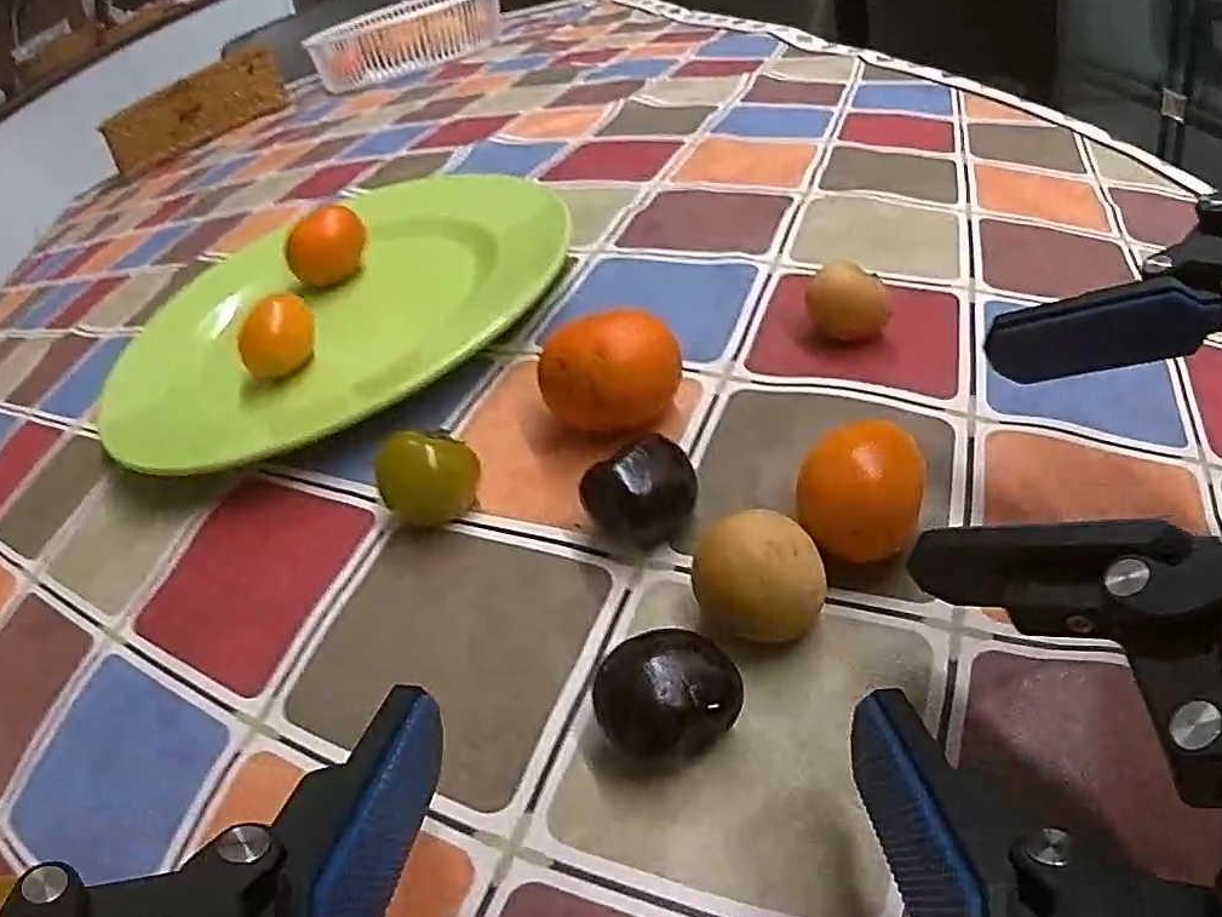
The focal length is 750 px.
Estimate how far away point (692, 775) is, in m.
0.143
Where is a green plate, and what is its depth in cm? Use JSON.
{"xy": [436, 315], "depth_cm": 27.8}
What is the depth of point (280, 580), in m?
0.197
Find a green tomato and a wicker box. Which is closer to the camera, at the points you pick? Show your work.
Green tomato: at (426, 475), depth ≈ 18.8 cm
Wicker box: at (194, 109), depth ≈ 73.0 cm
Depths: 18.8 < 73.0
Closer: green tomato
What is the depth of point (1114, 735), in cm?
13.0
